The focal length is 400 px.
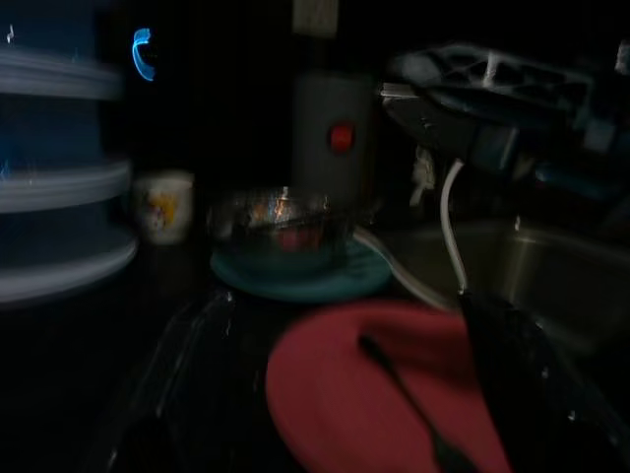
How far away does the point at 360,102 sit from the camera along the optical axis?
603 millimetres

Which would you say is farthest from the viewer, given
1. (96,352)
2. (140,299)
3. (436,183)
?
(436,183)

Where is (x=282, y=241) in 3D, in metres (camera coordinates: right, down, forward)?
(-0.040, 0.011, 0.426)

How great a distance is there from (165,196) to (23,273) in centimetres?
19.4

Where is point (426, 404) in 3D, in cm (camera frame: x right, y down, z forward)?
(7.7, 12.3, 28.5)

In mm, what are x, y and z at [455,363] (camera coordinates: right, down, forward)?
(114, 110, 334)

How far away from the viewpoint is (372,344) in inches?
13.90

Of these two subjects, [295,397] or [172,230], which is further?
[172,230]

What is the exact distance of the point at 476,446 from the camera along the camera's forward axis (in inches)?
9.81

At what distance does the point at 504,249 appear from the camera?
33.34 inches

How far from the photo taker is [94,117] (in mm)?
519

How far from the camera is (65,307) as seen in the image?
38.3 centimetres

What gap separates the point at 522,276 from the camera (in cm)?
84.6

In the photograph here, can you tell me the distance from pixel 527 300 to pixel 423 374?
0.63 metres

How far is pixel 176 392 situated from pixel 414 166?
78.7cm

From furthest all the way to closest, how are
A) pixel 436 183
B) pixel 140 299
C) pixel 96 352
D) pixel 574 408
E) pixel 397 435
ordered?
1. pixel 436 183
2. pixel 140 299
3. pixel 96 352
4. pixel 397 435
5. pixel 574 408

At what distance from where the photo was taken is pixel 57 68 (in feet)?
1.16

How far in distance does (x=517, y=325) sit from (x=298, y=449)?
0.595ft

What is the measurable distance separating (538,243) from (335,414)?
72.2cm

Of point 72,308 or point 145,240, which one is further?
point 145,240

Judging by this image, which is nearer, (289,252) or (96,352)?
(96,352)

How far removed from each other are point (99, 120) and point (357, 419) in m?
0.49

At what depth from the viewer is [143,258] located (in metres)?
0.51
